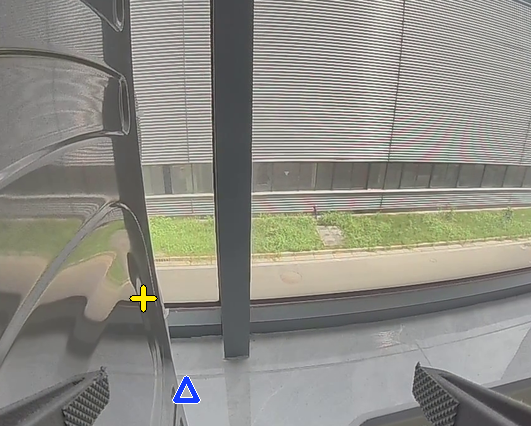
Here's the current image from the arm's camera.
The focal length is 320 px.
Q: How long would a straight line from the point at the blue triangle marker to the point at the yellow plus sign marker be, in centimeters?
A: 52.1
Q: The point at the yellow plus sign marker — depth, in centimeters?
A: 29.3
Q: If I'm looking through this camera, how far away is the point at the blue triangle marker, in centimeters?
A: 68.9
